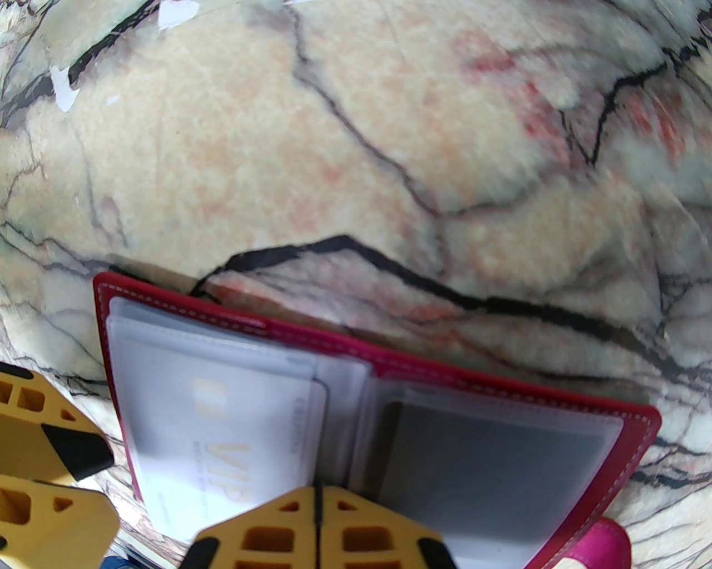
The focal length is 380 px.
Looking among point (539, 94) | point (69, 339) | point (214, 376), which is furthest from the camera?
point (69, 339)

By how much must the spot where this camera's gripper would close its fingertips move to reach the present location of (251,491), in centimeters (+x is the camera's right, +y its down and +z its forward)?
(-2.2, 0.8, 0.1)

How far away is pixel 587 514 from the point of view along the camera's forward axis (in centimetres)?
6.3

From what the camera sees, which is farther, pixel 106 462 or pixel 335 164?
pixel 106 462

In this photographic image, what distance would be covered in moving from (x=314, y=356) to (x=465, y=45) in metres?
0.070

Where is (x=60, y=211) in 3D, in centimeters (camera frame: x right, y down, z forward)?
(-9.2, -2.7, 10.5)

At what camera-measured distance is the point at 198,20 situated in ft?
0.233

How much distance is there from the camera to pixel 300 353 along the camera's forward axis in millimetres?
76

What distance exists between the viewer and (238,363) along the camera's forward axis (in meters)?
0.079

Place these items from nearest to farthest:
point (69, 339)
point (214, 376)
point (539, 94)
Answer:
point (539, 94) → point (214, 376) → point (69, 339)

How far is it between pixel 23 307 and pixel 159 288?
0.112 m

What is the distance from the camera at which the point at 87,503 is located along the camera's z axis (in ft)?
0.217

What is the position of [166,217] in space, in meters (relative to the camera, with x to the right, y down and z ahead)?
(-0.039, -0.018, 0.088)

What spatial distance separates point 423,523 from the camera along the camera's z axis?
0.078 m

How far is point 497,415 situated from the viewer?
0.217ft

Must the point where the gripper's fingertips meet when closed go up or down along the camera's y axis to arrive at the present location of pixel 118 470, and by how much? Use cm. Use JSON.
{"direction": "down", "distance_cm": 3.6}

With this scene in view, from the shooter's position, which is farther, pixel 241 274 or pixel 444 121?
pixel 241 274

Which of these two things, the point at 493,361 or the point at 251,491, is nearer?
the point at 493,361

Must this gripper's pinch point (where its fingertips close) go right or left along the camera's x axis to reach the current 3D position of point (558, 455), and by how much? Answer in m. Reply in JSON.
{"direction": "right", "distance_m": 0.050}

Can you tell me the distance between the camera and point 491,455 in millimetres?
68

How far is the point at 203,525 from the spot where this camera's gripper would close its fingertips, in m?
0.056

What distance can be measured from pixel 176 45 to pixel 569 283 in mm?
107

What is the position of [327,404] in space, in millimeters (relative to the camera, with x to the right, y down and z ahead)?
(1, 25, 78)

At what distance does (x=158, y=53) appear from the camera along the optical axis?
3.03 inches

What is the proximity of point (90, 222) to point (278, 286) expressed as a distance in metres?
0.069

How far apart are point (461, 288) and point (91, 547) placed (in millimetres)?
111
